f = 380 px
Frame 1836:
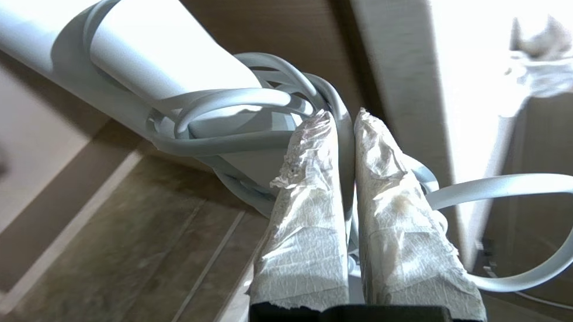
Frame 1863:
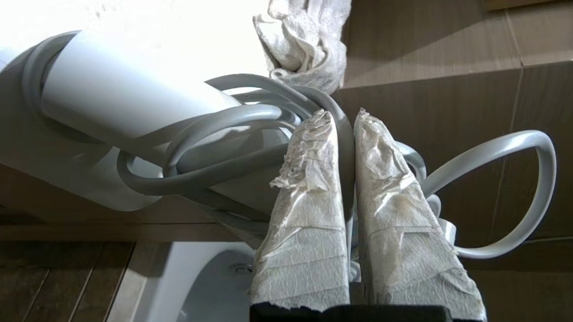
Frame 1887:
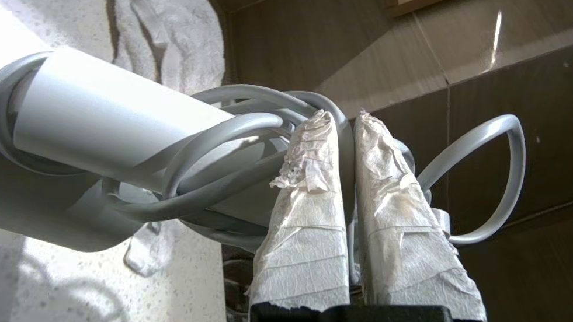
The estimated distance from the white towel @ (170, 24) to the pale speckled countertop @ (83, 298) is 25.4 centimetres.
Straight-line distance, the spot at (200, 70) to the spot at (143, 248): 17.7 centimetres.
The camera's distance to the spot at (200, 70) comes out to 38.0 centimetres.
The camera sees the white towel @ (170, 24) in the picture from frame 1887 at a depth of 37.4 centimetres.
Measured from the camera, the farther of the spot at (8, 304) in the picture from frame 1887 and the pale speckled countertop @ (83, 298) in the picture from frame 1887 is the pale speckled countertop @ (83, 298) in the picture from frame 1887.
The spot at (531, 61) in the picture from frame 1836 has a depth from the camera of 34.9 centimetres.
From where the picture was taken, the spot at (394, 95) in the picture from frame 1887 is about 45.6 centimetres away.
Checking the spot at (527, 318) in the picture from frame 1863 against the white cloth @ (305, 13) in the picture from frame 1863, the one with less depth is the white cloth @ (305, 13) in the picture from frame 1863.
